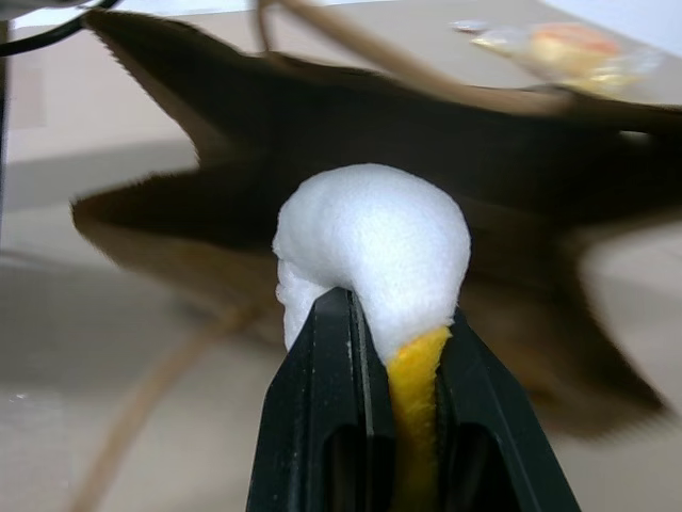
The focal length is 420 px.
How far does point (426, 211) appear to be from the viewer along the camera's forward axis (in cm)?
7.6

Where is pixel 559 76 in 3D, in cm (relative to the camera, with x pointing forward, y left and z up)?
(45.2, -24.3, 19.5)

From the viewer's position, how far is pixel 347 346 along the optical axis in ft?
0.216

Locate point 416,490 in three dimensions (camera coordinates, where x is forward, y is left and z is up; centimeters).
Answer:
(6.3, -1.2, -3.5)

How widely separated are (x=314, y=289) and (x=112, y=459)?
0.127 meters

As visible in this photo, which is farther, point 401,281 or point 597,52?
point 597,52

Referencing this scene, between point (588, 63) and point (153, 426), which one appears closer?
point (153, 426)

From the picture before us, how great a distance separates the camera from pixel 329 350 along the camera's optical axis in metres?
0.065

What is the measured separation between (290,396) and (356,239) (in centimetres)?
2.9

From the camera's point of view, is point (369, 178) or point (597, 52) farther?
point (597, 52)

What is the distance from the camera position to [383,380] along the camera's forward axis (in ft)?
0.203

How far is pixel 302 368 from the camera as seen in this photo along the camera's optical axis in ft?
0.215

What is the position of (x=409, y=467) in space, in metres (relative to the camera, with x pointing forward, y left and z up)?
(0.062, -0.011, -0.032)

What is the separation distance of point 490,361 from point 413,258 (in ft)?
0.065

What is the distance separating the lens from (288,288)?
0.111m

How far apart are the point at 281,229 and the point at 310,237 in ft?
0.065

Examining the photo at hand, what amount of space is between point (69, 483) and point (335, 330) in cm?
15.2

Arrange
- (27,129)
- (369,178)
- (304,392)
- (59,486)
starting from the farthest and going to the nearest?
(27,129)
(59,486)
(369,178)
(304,392)

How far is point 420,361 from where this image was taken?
0.063 m

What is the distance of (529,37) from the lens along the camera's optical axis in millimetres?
493

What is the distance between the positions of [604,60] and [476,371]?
496 mm

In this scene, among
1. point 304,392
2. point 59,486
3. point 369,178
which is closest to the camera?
point 304,392

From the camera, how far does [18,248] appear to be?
0.238 m
